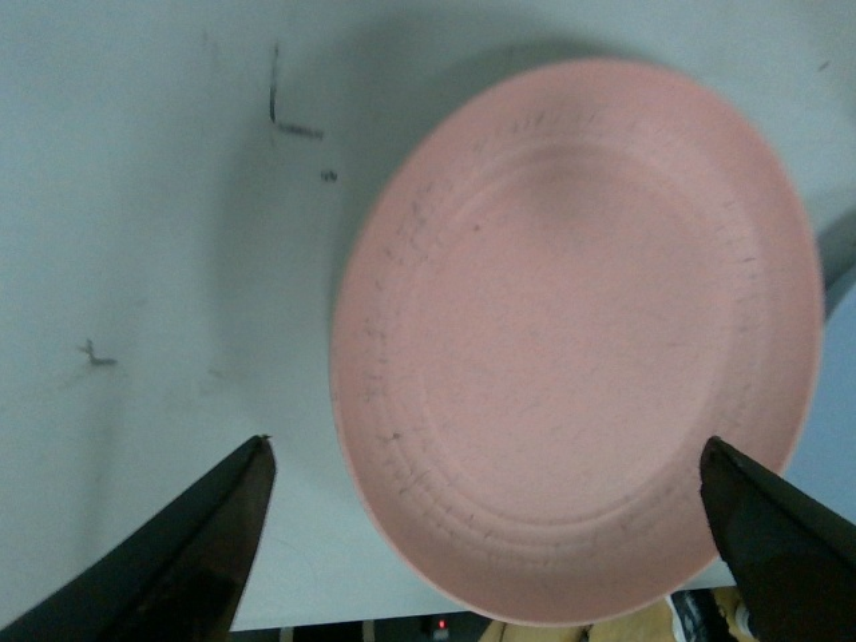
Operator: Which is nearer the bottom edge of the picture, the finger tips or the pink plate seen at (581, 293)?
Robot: The finger tips are nearer the bottom of the picture than the pink plate seen at (581, 293).
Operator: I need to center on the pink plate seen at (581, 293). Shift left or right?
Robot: Hmm, right.
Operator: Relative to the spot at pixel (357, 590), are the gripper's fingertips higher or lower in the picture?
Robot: The gripper's fingertips are higher in the picture.
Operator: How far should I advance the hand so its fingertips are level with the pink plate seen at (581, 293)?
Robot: 12.8 centimeters more.
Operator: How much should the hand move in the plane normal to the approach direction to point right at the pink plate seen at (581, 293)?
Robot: Go 5.7 centimeters right and 3.2 centimeters down.
